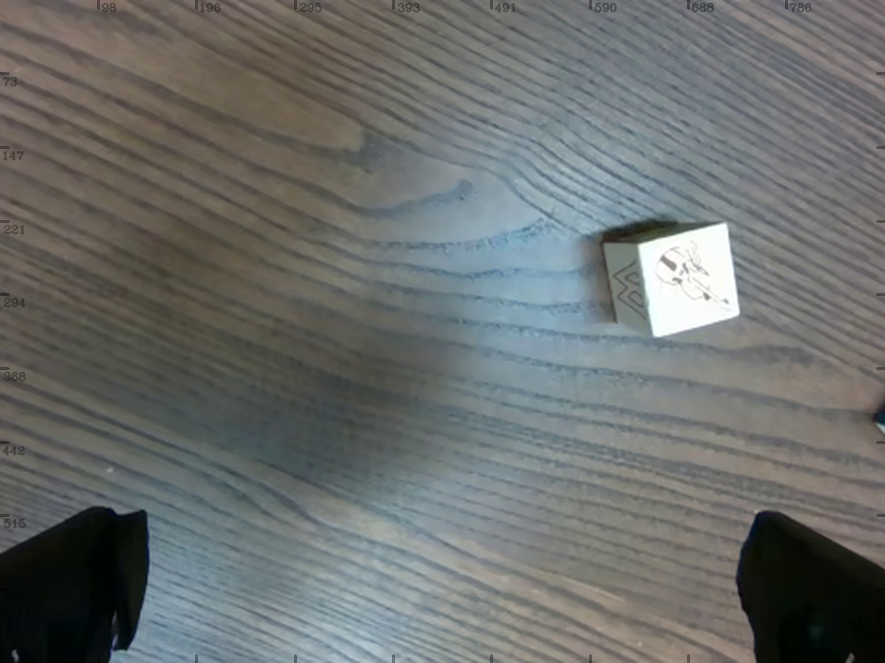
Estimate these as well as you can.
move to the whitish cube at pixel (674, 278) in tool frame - right 8.0 centimeters, up 0.5 centimeters and forward 10.6 centimeters
